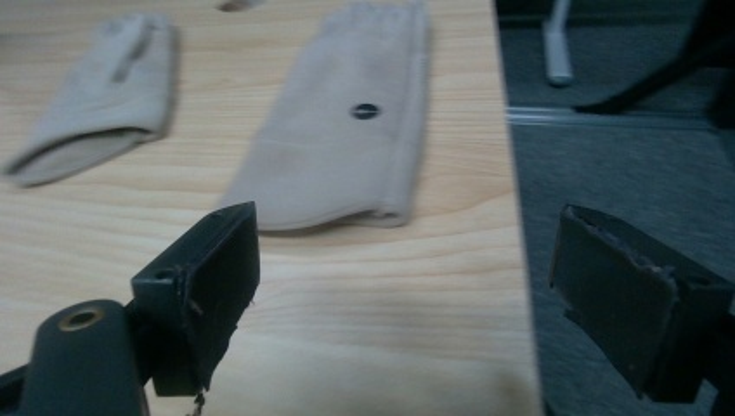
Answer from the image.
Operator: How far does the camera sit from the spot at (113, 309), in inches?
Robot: Estimated at 2.4 in.
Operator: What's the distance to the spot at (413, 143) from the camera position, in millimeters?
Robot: It's roughly 199 mm from the lens.
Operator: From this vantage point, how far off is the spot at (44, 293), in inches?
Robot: 6.5 in, roughly.
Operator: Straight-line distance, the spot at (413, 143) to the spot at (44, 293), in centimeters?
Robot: Close to 18.4 cm.
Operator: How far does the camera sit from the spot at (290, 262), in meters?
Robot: Estimated at 0.156 m.
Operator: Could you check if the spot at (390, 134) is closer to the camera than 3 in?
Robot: No.
